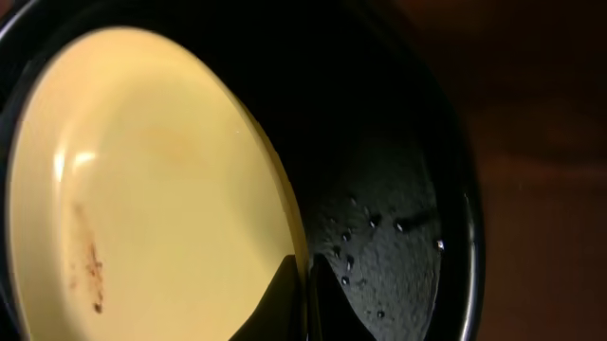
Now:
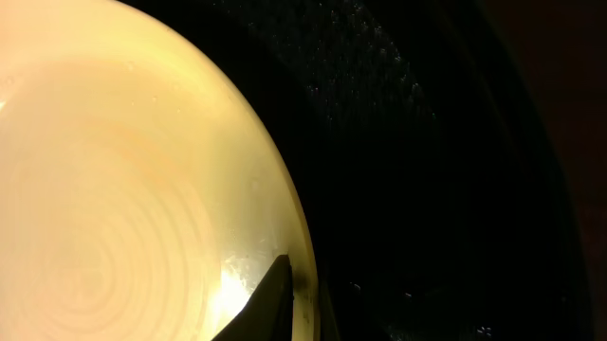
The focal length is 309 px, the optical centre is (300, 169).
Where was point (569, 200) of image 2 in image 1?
[473, 149]
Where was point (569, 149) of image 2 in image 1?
[471, 121]
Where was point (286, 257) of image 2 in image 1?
on the gripper
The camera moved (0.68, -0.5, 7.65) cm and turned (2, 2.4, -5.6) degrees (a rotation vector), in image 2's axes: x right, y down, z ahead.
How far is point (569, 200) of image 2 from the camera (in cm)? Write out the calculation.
In image 1: (473, 149)
Lens distortion: small
Without the rotation = (473, 149) rotated by (-2, -2.4, 5.6) degrees = (457, 176)
Parallax in x = 457 - 569 = -112 px
Pixels from centre = 457 - 300 = 157 px
Depth = (focal length · move right - pixels from centre · move ahead) / parallax = (309 · 0.68 - 157 · 7.65) / (-112) = (210.12 - 1201.05) / (-112) = -990.93 / (-112) = 8.8 cm
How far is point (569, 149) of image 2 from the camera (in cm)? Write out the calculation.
In image 1: (471, 121)
Lens distortion: small
Without the rotation = (471, 121) rotated by (-2, -2.4, 5.6) degrees = (457, 149)
Parallax in x = 457 - 569 = -112 px
Pixels from centre = 457 - 300 = 157 px
Depth = (focal length · move right - pixels from centre · move ahead) / parallax = (309 · 0.68 - 157 · 7.65) / (-112) = (210.12 - 1201.05) / (-112) = -990.93 / (-112) = 8.8 cm
